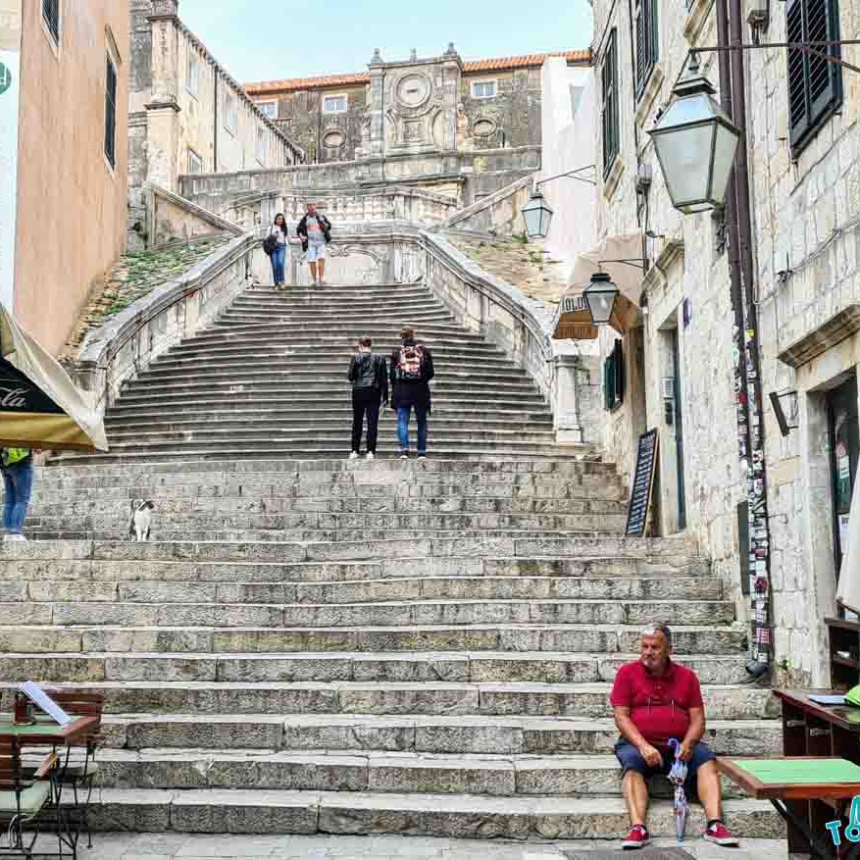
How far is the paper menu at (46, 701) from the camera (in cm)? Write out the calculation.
Endpoints: (22, 682), (69, 724)
Physical span ≈ 30.7 cm
Span in pixels = √((69 - 22)² + (724 - 682)²) = 63 px
Focal length ≈ 1350 px
Distance from the camera = focal length × physical span / span in pixels = 1350 × 30.7 / 63 = 657.9 cm
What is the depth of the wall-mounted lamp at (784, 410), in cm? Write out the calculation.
Endpoints: (774, 391), (785, 436)
Physical span ≈ 30.4 cm
Span in pixels = √((785 - 774)² + (436 - 391)²) = 46 px
Distance from the camera = focal length × physical span / span in pixels = 1350 × 30.4 / 46 = 892.2 cm
